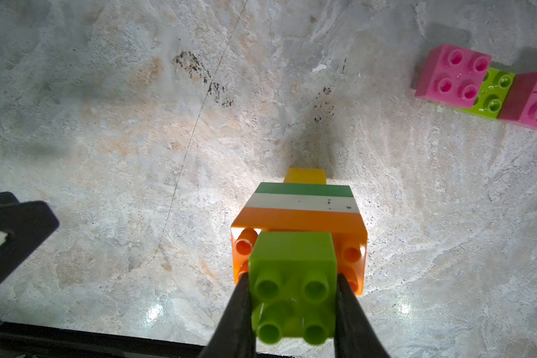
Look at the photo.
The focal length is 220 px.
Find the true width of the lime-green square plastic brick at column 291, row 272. 3.0 cm or so.
